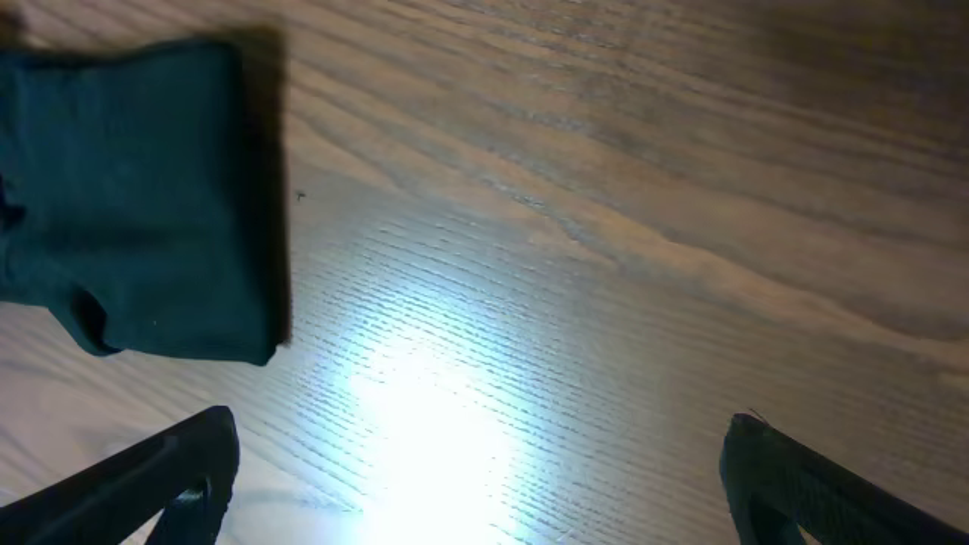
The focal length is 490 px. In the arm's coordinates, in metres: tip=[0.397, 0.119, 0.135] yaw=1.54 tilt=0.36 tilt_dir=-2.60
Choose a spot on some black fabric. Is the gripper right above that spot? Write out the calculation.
Black fabric: at (137, 218)
Spot straight below the gripper: (541, 305)
Offset right in the picture ≈ -0.210 m
Offset up in the picture ≈ 0.039 m
Picture right, in the arm's axes = (cos(yaw), sin(yaw)) = (cos(1.54), sin(1.54)) = (0.031, 1.000)
Picture up, in the arm's axes = (-sin(yaw), cos(yaw)) = (-1.000, 0.031)
Move = offset right × picture right + offset up × picture up = -0.210 × (0.031, 1.000) + 0.039 × (-1.000, 0.031) = (-0.046, -0.209) m
New position = tip + move = (0.397, 0.119) + (-0.046, -0.209) = (0.351, -0.090) m
Length of the move = √((-0.046)² + (-0.209)²) = 0.214 m
Lined up (within 0.02 m)? 0.214 ≥ 0.02, so no
